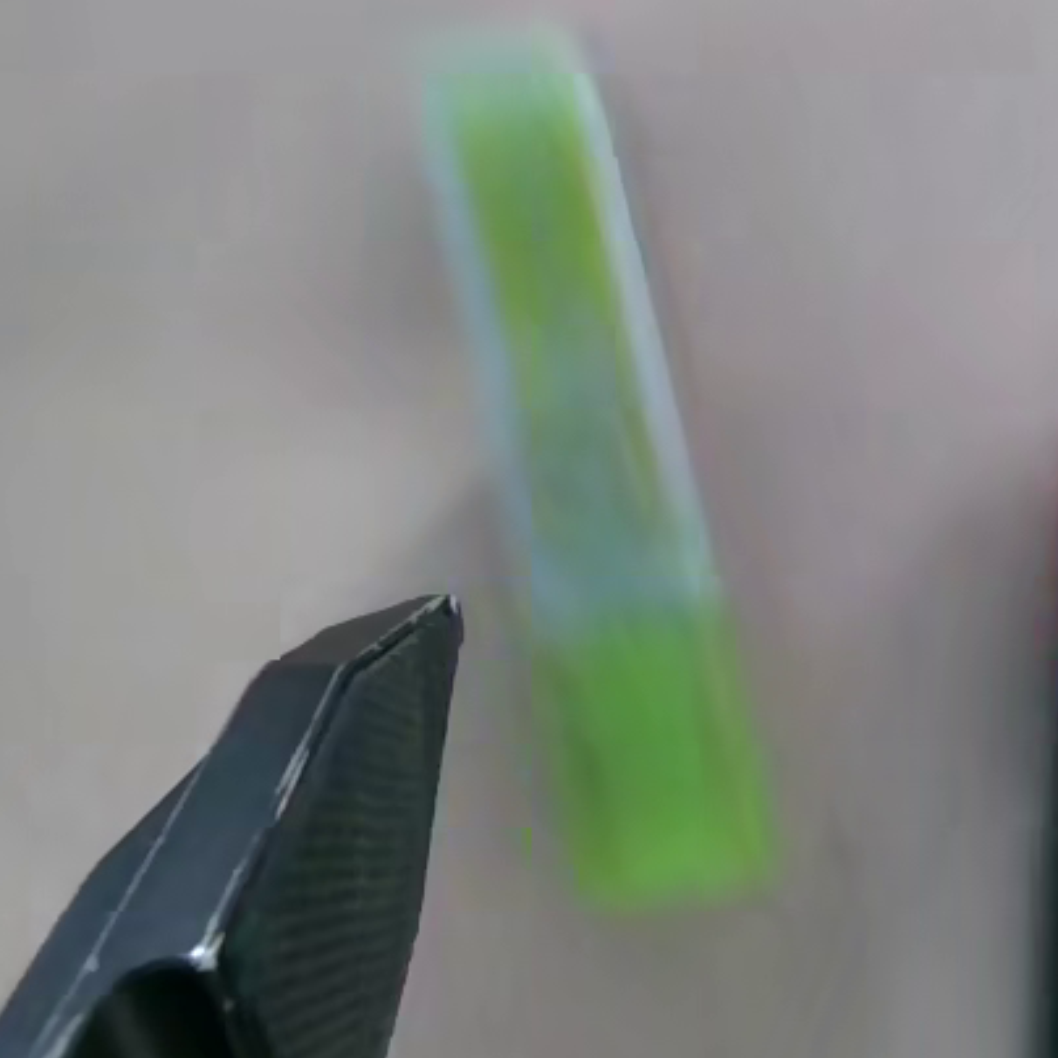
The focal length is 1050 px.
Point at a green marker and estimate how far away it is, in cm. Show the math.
Position in the image: (598, 519)
Opposite edges: (507, 489), (684, 453)
Apparent size = √((684 − 507)² + (489 − 453)²) = 181 px
Actual size ≈ 2.4 cm
Distance = focal length × actual size ÷ apparent size = 1050 × 2.4 ÷ 181 = 13.9 cm
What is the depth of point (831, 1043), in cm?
12.7
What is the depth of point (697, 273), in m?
0.142
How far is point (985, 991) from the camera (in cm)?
13.3
